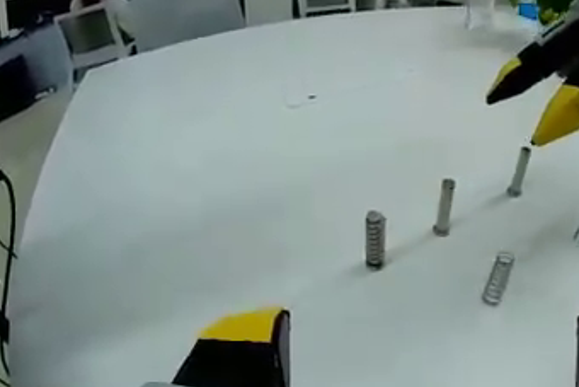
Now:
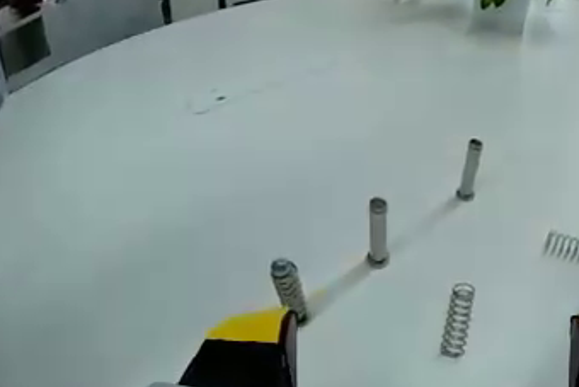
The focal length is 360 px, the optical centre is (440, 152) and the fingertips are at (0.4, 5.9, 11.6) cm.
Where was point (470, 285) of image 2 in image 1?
[511, 255]
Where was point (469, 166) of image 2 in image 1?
[519, 168]
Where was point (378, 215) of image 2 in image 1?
[447, 193]
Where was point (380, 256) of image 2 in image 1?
[444, 227]
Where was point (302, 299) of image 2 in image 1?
[383, 248]
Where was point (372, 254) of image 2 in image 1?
[437, 225]
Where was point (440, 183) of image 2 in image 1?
[494, 179]
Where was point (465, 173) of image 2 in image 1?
[516, 174]
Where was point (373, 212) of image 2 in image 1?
[444, 190]
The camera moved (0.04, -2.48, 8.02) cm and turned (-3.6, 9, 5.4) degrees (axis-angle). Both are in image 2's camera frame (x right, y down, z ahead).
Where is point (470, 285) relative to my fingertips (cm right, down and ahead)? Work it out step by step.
Match in image 1: (511, 255)
Lens distortion: small
Without the rotation = (511, 255) rotated by (3.6, -9, -5.4) degrees = (461, 225)
Shift in y = 225 − 285 = -60 px
Pixels from centre = 225 − 152 = 73 px
Depth = (focal length × move down − pixels from centre × move ahead) / shift = (360 × (-2.48) − 73 × 8.02) / (-60) = (-892.8 − 585.46) / (-60) = -1478.26 / (-60) = 24.6 cm
Right of the camera ≈ 2.2 cm
Down from the camera ≈ 9.6 cm
Offset = (right, down, depth) − fingertips = (2.2, 9.6, 24.6) − (0.4, 5.9, 11.6) = (1.8, 3.7, 13.0) cm
Between the fingers? no
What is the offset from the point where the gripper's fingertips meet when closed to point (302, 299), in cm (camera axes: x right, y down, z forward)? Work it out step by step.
Match in image 1: (383, 248)
Lens distortion: too large to triangulate
Estimated depth ≈ 19.4 cm
Right of the camera ≈ -8.4 cm
Down from the camera ≈ 8.9 cm
Offset = (right, down, depth) − fingertips = (-8.4, 8.9, 19.4) − (0.4, 5.9, 11.6) = (-8.8, 3.0, 7.8) cm
Between the fingers? no
